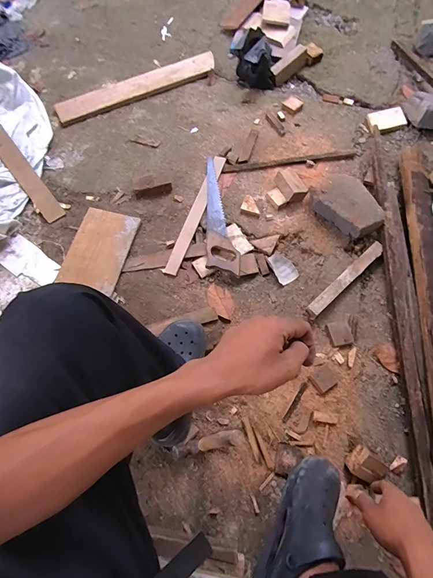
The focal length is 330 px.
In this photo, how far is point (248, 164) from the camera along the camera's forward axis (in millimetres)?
1075

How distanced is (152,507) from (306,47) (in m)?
1.573

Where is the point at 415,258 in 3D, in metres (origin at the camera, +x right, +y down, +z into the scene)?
(0.527, -0.082, 0.873)

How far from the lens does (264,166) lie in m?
1.076

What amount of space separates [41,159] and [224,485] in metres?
1.134

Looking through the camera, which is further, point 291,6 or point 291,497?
point 291,6

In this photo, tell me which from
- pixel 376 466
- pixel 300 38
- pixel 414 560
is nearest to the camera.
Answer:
pixel 414 560

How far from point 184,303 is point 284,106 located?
82.7 centimetres

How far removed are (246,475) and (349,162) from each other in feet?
3.164

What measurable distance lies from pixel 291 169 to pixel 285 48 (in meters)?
0.659

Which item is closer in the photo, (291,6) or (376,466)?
(376,466)

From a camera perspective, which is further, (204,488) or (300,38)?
(300,38)

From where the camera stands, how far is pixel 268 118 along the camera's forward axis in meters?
1.157

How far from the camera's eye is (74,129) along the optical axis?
3.884ft

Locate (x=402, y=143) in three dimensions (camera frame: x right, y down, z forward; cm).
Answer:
(61.2, -48.1, 108.6)

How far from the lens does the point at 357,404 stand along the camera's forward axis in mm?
776

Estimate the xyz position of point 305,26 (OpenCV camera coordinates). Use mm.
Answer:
(386, -1135, 1425)

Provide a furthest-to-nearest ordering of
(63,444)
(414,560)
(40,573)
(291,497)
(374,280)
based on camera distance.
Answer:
(374,280)
(291,497)
(414,560)
(40,573)
(63,444)

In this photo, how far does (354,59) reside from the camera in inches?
51.40

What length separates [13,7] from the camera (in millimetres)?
1641

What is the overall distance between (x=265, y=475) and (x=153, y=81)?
1.340m

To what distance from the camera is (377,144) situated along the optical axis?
3.477 feet

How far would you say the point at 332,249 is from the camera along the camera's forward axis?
94.5 cm
